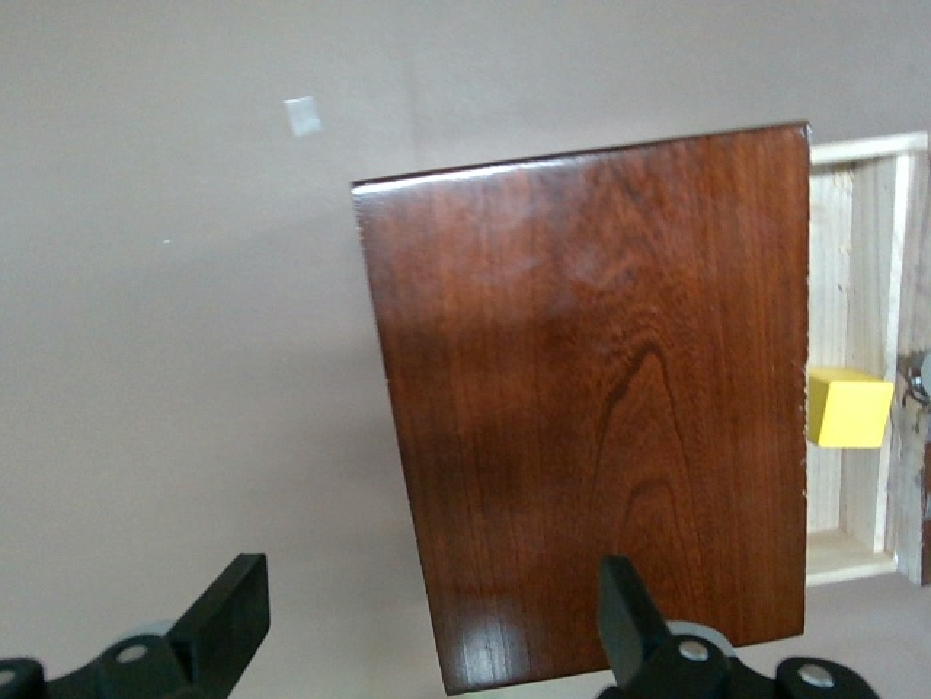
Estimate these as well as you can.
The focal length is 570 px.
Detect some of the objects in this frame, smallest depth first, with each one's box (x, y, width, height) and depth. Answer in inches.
- brown wooden cabinet: [353, 124, 456, 569], 13.1 in
- yellow cube: [807, 367, 88, 82], 15.7 in

